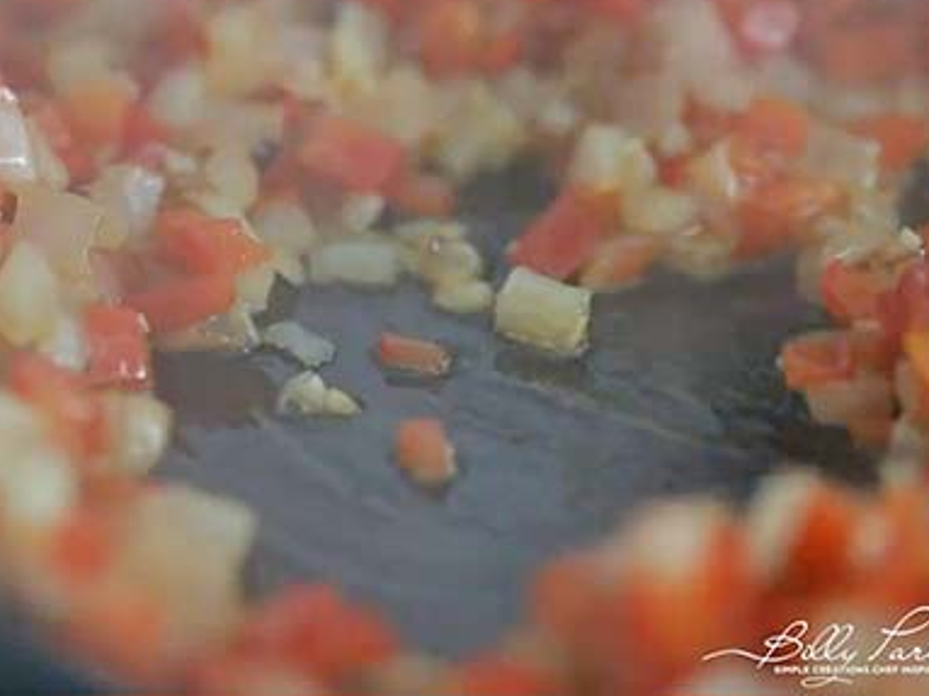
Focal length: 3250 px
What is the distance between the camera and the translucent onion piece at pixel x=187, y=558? 238mm
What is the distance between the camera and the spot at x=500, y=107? 308mm
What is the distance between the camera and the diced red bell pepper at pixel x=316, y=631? 233mm
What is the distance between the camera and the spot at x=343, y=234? 294mm
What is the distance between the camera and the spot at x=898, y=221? 296mm
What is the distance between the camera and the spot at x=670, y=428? 274mm
